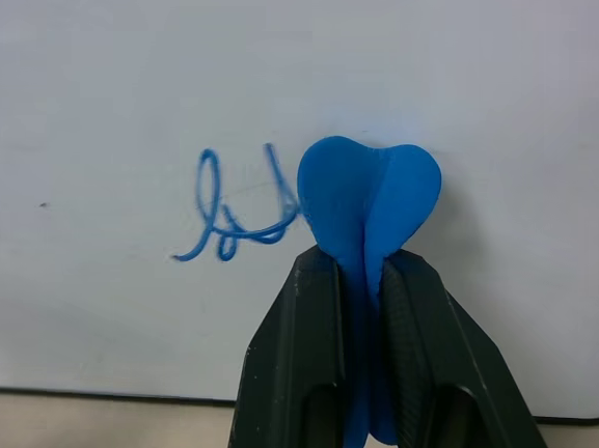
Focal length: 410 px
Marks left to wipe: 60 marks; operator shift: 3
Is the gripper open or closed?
The gripper appears to be closed.

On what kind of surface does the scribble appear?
A smooth white surface

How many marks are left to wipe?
60 marks

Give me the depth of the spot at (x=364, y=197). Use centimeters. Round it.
~9 cm

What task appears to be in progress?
The task appears to involve the blue scribble, possibly wiping it away.

